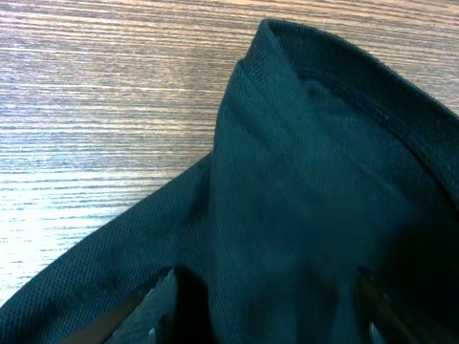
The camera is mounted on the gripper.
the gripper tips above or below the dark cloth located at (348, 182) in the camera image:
below
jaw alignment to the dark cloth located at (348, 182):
right by 1.2 inches / up by 0.6 inches
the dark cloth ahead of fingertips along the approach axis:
1.4 inches
